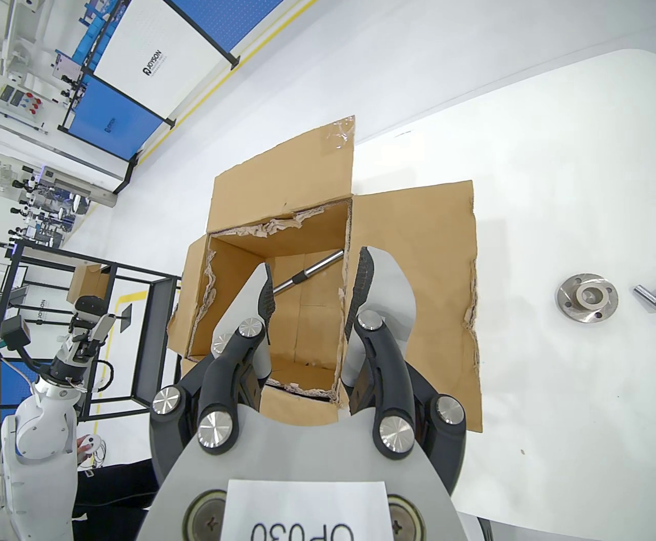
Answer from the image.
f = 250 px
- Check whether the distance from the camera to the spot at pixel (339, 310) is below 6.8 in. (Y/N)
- N
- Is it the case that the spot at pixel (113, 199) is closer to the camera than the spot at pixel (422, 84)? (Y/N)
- N
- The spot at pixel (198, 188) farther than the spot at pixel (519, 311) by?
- about 78.2 in
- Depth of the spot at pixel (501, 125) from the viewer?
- about 13.9 in
